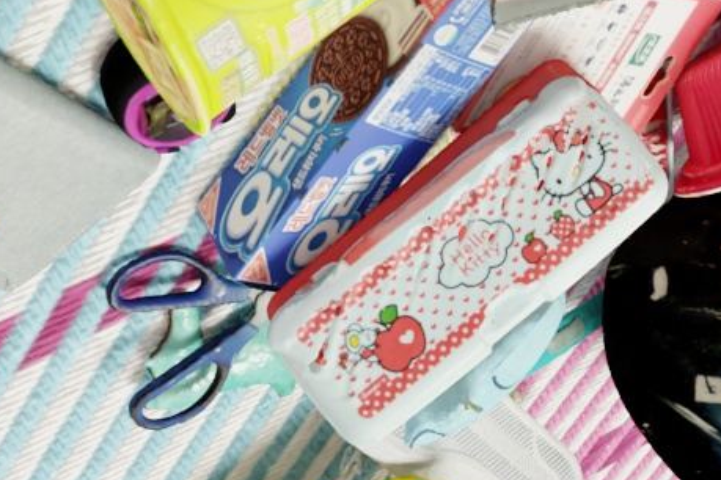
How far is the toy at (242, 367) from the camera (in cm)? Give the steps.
Endpoints: (146, 372), (290, 372)
Actual size ≈ 7.9 cm
Size in the image = 290 − 146 = 144 px
Focal length ≈ 1440 px
Distance from the camera = focal length × actual size ÷ size in the image = 1440 × 7.9 ÷ 144 = 79.0 cm
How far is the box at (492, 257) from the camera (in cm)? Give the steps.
Endpoints: (305, 393), (621, 118)
Actual size ≈ 20.6 cm
Size in the image = √((621 − 305)² + (393 − 118)²) = 419 px
Distance from the camera = focal length × actual size ÷ size in the image = 1440 × 20.6 ÷ 419 = 70.8 cm
